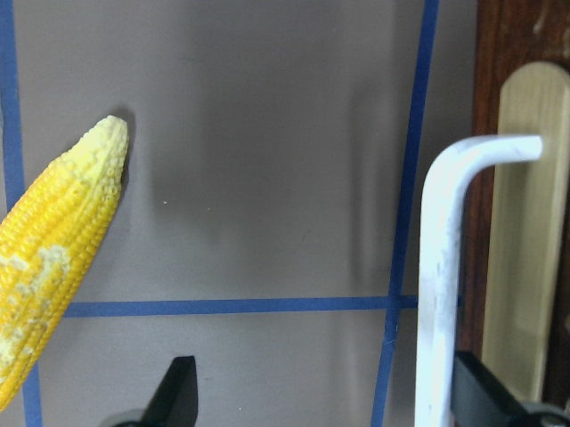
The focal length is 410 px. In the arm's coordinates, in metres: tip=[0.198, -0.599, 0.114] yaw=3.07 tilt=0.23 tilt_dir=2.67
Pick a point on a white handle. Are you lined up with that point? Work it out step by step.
White handle: pixel (443, 277)
Going straight down, the gripper lands at: (267, 264)
Gap right in the image ≈ 0.034 m
Gap up in the image ≈ 0.041 m (measured parallel to the ground, though from here the point appears below the landing spot)
Image right, in the arm's axes = (cos(yaw), sin(yaw)) = (cos(3.07), sin(3.07)) = (-0.997, 0.072)
Image up, in the arm's axes = (-sin(yaw), cos(yaw)) = (-0.072, -0.997)
Move = gap right × image right + gap up × image up = 0.034 × (-0.997, 0.072) + 0.041 × (-0.072, -0.997) = (-0.037, -0.038) m
New position = tip + move = (0.198, -0.599) + (-0.037, -0.038) = (0.161, -0.637) m
Distance to move = √((-0.037)² + (-0.038)²) = 0.053 m
Lined up (within 0.02 m)? 0.053 ≥ 0.02, so no
